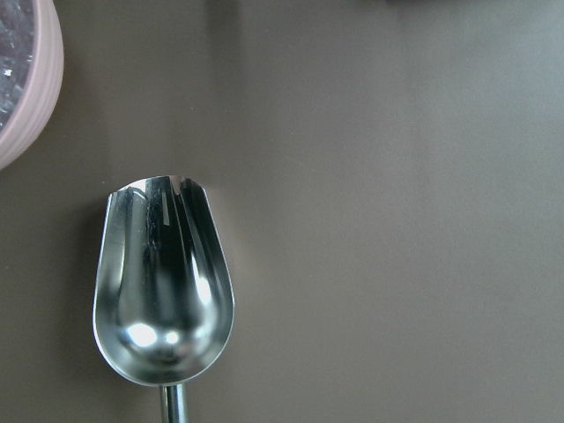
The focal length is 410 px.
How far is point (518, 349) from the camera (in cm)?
33.8
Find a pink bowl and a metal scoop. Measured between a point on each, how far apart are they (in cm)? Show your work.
Pink bowl: at (30, 116), depth ≈ 23.0 cm
Metal scoop: at (163, 297), depth ≈ 29.8 cm
Difference across the image ≈ 12.9 cm
Depth difference = 29.8 - 23.0 = 6.8 cm
Distance = √(difference across the image² + depth difference²) = √(12.9² + 6.8²) = 14.6 cm
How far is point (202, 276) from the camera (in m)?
0.302
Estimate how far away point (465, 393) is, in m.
0.336
